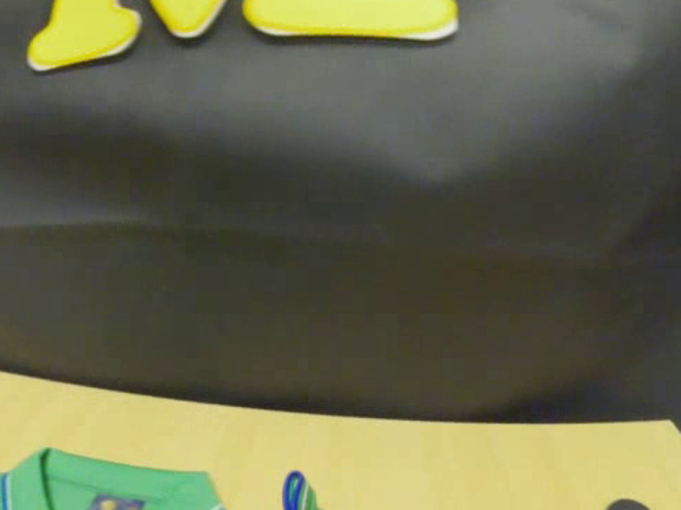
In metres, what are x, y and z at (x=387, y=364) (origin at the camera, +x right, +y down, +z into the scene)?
(0.041, 0.104, 0.369)

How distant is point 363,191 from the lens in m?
0.319

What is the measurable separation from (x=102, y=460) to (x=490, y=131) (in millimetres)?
405

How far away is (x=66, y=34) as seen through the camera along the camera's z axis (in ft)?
0.954

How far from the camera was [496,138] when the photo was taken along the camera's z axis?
0.301 metres

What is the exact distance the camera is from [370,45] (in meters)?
0.292

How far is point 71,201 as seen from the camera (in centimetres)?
33.0

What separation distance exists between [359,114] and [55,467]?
379 mm

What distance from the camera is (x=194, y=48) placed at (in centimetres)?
29.8

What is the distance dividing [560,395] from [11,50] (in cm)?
63.6

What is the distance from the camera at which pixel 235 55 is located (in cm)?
29.8

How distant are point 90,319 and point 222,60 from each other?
0.928ft

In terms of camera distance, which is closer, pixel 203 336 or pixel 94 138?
pixel 94 138

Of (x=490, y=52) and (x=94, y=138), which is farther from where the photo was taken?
(x=94, y=138)

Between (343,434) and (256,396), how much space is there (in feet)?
0.303

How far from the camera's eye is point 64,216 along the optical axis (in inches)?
13.14

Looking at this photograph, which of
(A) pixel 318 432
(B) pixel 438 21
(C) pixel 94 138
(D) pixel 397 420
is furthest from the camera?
(D) pixel 397 420

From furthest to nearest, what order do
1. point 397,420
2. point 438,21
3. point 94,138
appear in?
point 397,420 → point 94,138 → point 438,21

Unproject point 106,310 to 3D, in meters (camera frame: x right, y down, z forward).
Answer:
(-0.209, 0.050, 0.362)

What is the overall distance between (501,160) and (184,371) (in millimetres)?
336

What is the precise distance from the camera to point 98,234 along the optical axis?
339 mm

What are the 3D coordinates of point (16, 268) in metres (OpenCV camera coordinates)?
(-0.306, -0.001, 0.348)

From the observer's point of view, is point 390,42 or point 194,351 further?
point 194,351
